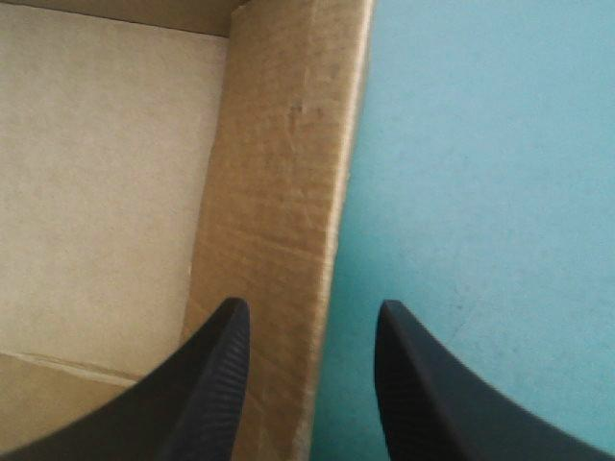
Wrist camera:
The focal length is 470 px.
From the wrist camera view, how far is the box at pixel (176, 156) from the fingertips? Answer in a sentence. The Euclidean distance from the gripper fingertips to the box is 14.6 cm.
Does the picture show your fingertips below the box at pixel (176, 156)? Yes.
